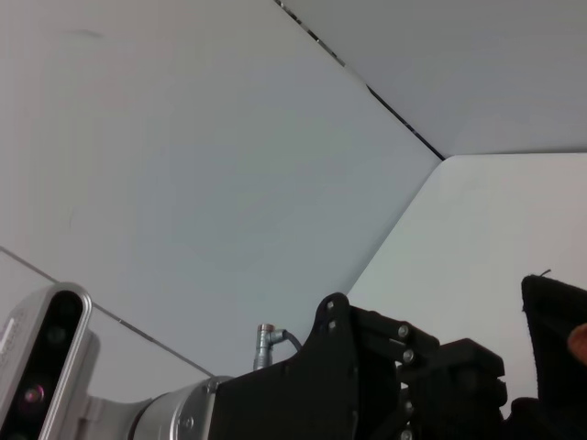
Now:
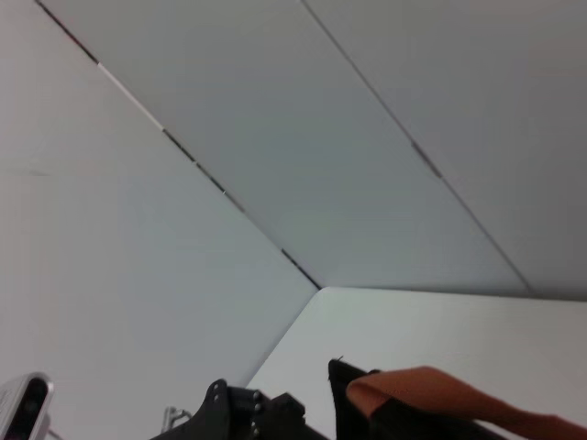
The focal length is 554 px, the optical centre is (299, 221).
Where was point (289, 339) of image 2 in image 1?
[408, 219]
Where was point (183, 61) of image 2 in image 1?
out of view
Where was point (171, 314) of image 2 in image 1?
[267, 196]
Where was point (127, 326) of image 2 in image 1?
[218, 212]
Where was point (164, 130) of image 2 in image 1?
out of view
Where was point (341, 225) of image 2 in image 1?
[483, 63]
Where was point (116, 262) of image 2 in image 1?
[197, 137]
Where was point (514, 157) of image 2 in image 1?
out of view
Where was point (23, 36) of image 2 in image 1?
out of view
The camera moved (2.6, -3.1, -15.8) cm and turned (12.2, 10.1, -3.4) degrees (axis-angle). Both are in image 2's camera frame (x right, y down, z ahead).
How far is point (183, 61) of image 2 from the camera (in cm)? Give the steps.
In image 1: out of view, so can't triangulate
Depth ≈ 65.0 cm
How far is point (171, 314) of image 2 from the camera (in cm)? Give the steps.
In image 1: (267, 196)
Lens distortion: small
Without the rotation = (267, 196) rotated by (-12.2, -10.1, 3.4) degrees = (164, 311)
Shift in x = 164 - 171 = -7 px, too small to triangulate
Depth ≈ 83.3 cm
